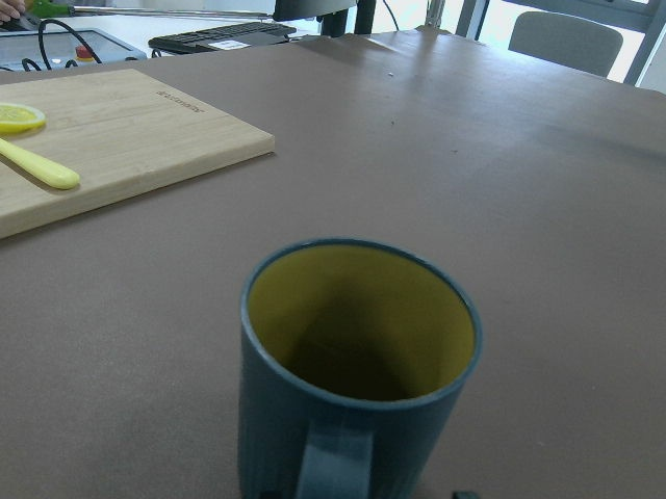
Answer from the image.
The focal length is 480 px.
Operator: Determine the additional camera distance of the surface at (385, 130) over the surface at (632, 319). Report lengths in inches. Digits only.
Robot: 9.8
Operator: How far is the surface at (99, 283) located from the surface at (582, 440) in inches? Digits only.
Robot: 11.2
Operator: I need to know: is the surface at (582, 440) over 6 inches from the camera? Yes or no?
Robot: yes
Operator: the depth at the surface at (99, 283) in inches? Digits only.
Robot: 11.5
